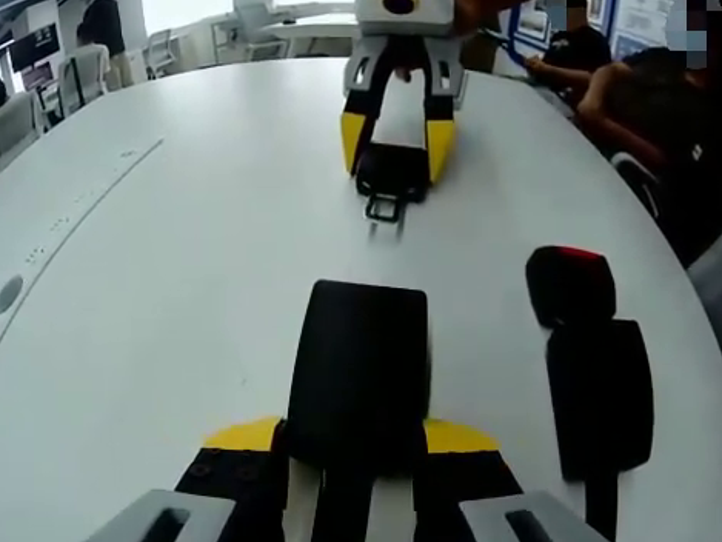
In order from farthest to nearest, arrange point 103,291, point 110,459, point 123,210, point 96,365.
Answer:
point 123,210 → point 103,291 → point 96,365 → point 110,459

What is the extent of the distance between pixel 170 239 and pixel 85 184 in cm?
20.3

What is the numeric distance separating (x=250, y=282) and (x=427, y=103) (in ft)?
0.58

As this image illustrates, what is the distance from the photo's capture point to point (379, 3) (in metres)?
0.18

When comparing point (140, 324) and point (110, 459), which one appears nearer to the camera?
point (110, 459)

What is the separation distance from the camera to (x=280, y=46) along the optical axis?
69.35 inches

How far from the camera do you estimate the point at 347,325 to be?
4.79 inches

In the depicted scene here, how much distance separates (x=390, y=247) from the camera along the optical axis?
196 millimetres

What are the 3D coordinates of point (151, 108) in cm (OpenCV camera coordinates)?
(-35.6, -28.0, 42.5)

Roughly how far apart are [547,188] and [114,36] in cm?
341.9

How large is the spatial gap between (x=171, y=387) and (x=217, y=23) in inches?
188.83

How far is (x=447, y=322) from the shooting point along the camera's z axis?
161 mm

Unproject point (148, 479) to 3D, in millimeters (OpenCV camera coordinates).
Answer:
(-90, 91, 97)

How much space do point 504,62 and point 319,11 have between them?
90.24 inches

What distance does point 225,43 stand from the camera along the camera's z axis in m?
3.31

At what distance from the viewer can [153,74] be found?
9.561 ft

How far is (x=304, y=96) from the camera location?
399mm

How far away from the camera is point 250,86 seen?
0.45 m

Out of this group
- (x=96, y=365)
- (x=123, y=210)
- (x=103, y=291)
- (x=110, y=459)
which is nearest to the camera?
(x=110, y=459)

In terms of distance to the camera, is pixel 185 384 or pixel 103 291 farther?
pixel 103 291

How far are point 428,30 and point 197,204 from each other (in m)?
0.23

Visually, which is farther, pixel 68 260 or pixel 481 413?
pixel 68 260

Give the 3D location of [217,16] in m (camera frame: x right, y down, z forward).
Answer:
(-1.838, -3.366, 3.017)
